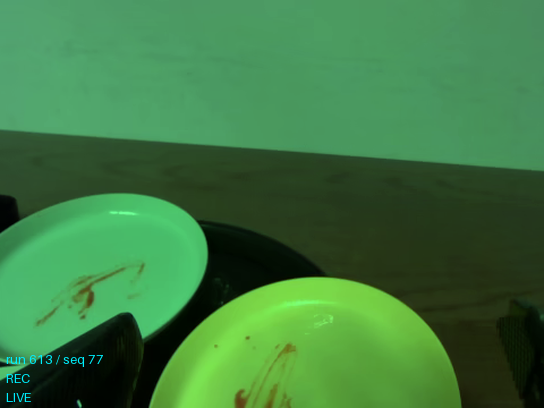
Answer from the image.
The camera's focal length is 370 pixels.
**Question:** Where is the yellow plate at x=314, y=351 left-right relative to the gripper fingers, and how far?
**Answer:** 0.002 m right.

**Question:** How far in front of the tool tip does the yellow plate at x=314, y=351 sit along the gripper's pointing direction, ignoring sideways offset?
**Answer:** 0.124 m.

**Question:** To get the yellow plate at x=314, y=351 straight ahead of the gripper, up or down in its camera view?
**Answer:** Down.

